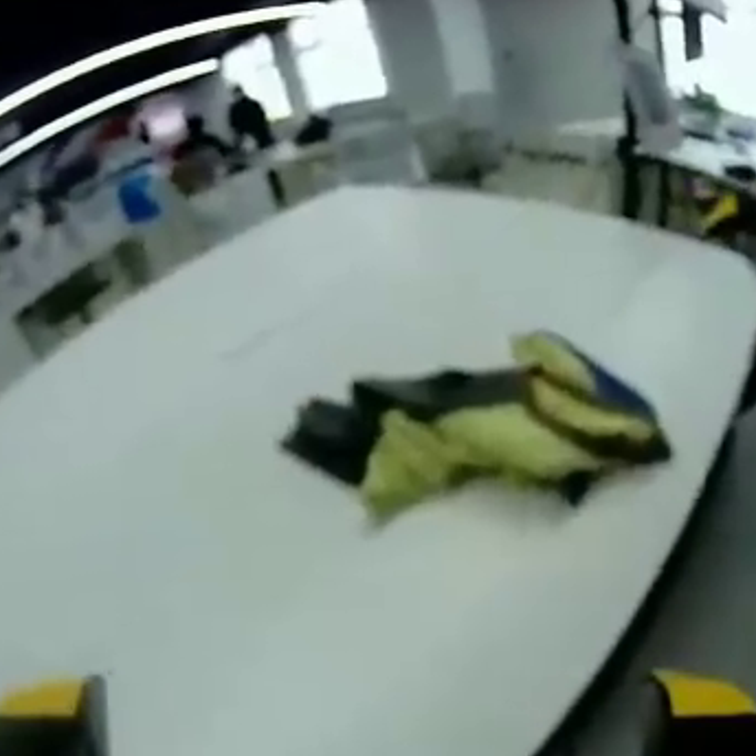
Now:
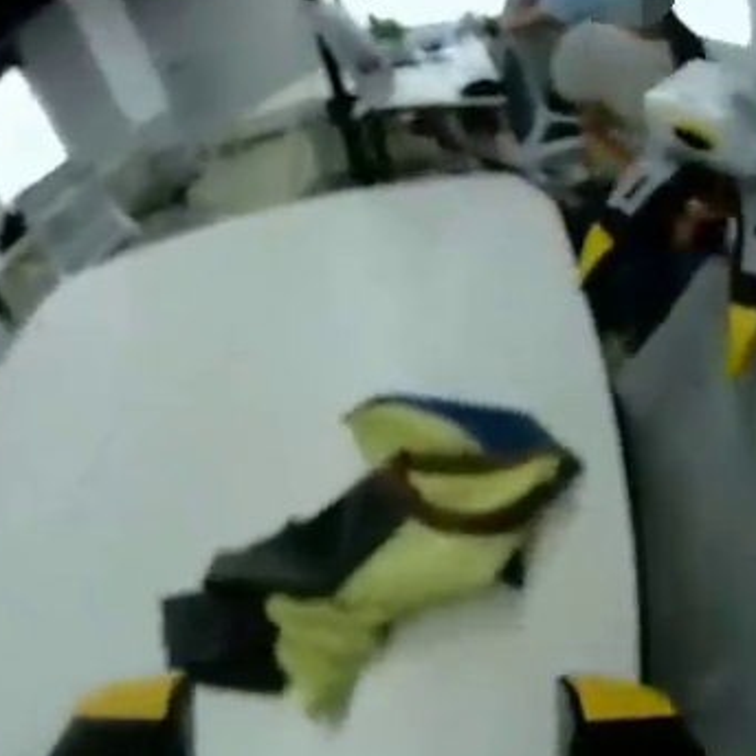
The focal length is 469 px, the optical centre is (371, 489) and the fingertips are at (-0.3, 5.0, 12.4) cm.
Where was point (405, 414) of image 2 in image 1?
[556, 347]
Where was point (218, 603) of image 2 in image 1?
[354, 400]
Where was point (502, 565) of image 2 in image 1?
[568, 470]
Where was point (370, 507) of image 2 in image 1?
[495, 382]
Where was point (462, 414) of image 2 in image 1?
[595, 369]
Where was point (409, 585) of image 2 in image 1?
[495, 443]
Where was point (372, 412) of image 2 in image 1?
[534, 337]
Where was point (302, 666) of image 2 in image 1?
[382, 469]
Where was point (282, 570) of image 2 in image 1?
[410, 392]
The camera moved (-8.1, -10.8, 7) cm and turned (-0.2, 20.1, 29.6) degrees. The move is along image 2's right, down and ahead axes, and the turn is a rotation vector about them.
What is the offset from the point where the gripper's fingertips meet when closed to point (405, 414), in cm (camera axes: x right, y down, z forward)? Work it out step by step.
Match in image 1: (556, 347)
Lens distortion: too large to triangulate
Depth ≈ 34.7 cm
Right of the camera = (x - centre x) * depth / focal length = (405 - 371) * 34.7 / 469 = 2.5 cm
Down from the camera = (y - centre y) * depth / focal length = (414 - 489) * 34.7 / 469 = -5.5 cm
From the fingertips = (right, down, depth) - fingertips = (2.5, -5.5, 34.7) - (-0.3, 5.0, 12.4) = (2.8, -10.5, 22.3) cm
Would the fingertips close on that exact spot? no
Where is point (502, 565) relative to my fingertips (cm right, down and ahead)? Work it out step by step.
Match in image 1: (568, 470)
Lens distortion: too large to triangulate
Depth ≈ 29.6 cm
Right of the camera ≈ 8.6 cm
Down from the camera ≈ 5.0 cm
From the fingertips = (right, down, depth) - fingertips = (8.6, 5.0, 29.6) - (-0.3, 5.0, 12.4) = (8.9, 0.0, 17.2) cm
Would the fingertips close on that exact spot? no
